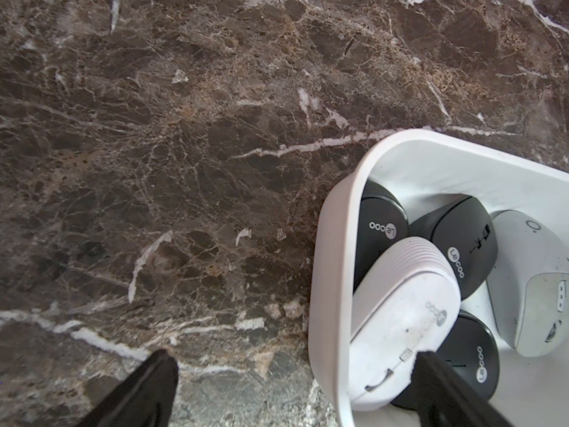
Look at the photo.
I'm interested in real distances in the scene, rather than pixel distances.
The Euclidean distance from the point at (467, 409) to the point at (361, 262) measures 95 mm.
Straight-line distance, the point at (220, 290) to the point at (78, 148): 107 mm.
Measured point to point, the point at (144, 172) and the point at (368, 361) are 155 mm apart.
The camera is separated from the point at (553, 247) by 212 mm.
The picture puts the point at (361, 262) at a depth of 163 mm.
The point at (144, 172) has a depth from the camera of 167 mm.
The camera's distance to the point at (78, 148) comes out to 158 mm.
